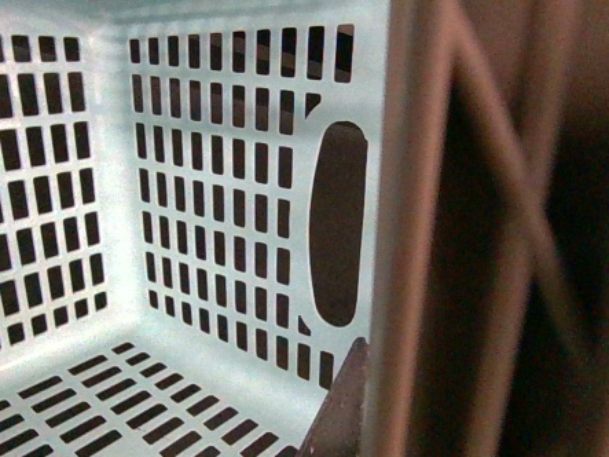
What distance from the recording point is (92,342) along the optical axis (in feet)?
1.153

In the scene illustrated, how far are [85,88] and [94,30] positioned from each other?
3.2 centimetres

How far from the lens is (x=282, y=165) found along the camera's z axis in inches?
10.59

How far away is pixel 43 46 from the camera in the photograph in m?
0.295

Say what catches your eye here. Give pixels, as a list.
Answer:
- handle (337,226)

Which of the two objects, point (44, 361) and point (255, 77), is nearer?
point (255, 77)

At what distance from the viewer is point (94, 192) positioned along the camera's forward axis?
0.332 m

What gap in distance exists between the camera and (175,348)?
34.9cm

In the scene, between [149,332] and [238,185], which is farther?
[149,332]

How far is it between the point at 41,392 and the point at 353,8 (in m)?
0.262

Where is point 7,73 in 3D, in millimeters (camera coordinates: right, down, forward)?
(-148, -77, 281)

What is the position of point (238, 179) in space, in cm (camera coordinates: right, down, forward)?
(-3.2, -2.4, 27.1)

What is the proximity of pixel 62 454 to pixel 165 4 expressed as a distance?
23.0 cm

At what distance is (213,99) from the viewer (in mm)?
284

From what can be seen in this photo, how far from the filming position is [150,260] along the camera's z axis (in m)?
0.358

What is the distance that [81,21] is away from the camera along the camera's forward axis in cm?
29.8

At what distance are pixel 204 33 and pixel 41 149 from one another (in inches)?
4.44

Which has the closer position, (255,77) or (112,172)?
(255,77)
